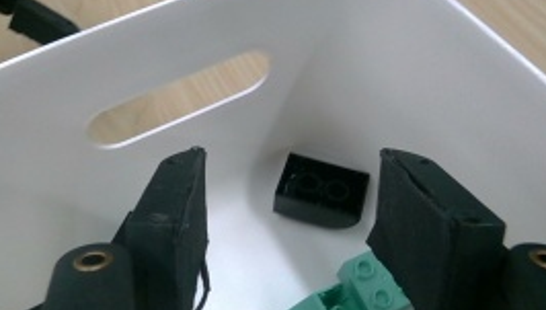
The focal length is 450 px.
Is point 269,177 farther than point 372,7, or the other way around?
point 269,177

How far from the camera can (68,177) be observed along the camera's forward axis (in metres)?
0.185

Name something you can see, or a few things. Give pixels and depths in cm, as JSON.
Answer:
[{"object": "black brick", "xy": [323, 187], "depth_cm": 24.7}]

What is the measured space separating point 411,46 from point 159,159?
0.396ft

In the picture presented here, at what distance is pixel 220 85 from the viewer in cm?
32.1

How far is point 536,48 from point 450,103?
0.718 ft

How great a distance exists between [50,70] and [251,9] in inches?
2.93

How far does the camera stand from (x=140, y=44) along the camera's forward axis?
15.4cm

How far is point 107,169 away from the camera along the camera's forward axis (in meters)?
0.196

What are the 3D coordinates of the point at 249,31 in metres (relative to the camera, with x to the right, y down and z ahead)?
(-0.009, -0.048, 0.175)

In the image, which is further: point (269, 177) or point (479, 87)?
point (269, 177)

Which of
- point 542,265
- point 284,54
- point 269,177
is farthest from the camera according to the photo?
point 269,177

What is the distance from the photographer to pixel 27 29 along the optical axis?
24.9 centimetres

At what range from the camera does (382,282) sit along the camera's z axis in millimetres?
224

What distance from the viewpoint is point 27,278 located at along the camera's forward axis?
166 mm

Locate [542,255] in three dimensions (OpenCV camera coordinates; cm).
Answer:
(4.2, 1.6, 7.1)

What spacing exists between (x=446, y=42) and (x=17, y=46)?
0.325 m

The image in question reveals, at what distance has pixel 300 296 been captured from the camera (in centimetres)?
23.9
